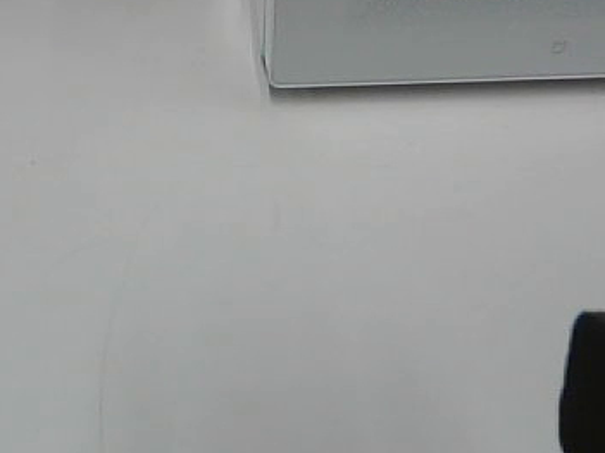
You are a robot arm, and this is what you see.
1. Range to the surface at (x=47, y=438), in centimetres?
Approximately 38.3 centimetres.
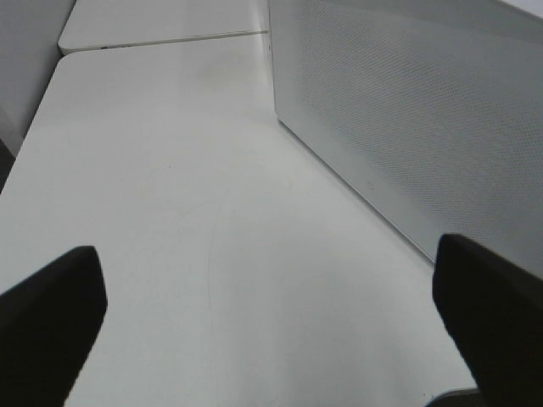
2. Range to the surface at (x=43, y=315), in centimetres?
Approximately 9.2 centimetres.
